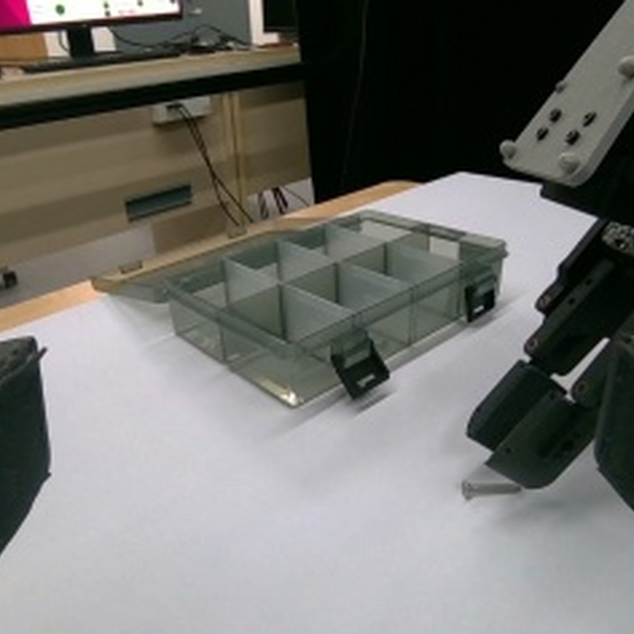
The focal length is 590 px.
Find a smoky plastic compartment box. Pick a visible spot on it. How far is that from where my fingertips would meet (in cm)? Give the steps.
Where the fingertips would meet: at (308, 361), depth: about 11.4 cm
Smoky plastic compartment box: at (310, 302), depth: about 34.1 cm
Ahead = object depth - fingertip depth = 34.1 - 11.4 = 22.7 cm
Right of the fingertips: about 2.1 cm
Down from the fingertips: about -1.9 cm
Straight-line distance = sqrt(ahead^2 + right^2 + down^2) = sqrt(22.7^2 + 2.1^2 + (-1.9)^2) = 22.9 cm
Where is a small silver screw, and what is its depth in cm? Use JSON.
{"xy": [474, 490], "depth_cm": 24.5}
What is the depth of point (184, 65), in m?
1.328
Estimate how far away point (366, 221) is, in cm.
46.3
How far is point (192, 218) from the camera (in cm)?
165.4
